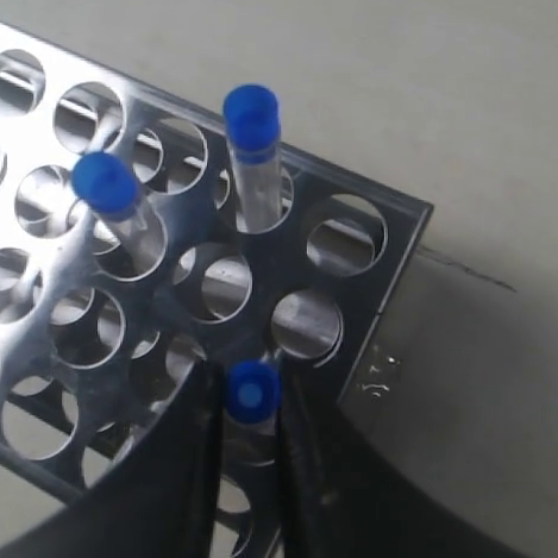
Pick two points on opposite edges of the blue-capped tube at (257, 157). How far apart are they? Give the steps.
Physical size ≈ 1.2 cm
Endpoints: (231, 161), (280, 155)
Size in pixels = sqrt((280 - 231)^2 + (161 - 155)^2) = 49 px
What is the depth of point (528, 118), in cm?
23.1
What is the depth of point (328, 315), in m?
0.15
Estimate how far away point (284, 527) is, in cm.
10.4
